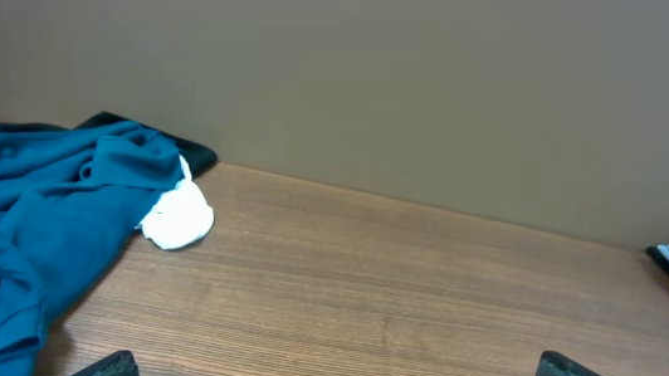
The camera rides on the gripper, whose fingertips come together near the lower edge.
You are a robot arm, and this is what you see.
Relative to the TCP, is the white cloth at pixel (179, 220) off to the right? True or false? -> false
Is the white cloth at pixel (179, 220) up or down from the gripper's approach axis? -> down
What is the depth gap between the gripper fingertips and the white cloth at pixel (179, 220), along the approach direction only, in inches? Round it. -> 12 in
